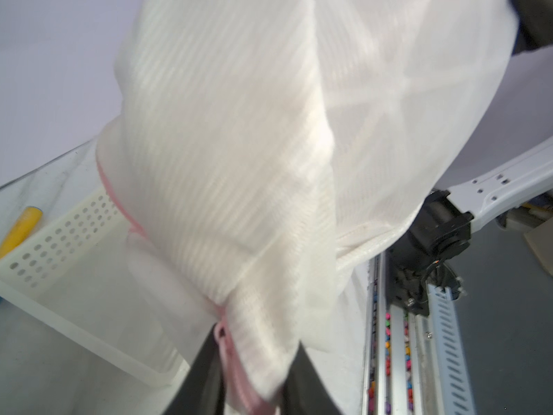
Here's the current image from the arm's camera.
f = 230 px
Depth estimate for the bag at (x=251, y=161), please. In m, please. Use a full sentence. From where the picture was taken, the bag at (x=251, y=161) is about 0.057 metres away.
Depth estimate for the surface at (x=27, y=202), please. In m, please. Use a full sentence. From where the picture was taken, the surface at (x=27, y=202) is about 0.399 metres away.
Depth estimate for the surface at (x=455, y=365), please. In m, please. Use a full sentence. From where the picture was taken, the surface at (x=455, y=365) is about 0.391 metres away.
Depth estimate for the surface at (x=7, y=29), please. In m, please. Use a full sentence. From where the picture was taken, the surface at (x=7, y=29) is about 0.342 metres away.
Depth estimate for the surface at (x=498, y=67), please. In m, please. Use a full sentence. From where the picture was taken, the surface at (x=498, y=67) is about 0.123 metres away.
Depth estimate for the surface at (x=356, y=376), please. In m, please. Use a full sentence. From where the picture was taken, the surface at (x=356, y=376) is about 0.348 metres away.
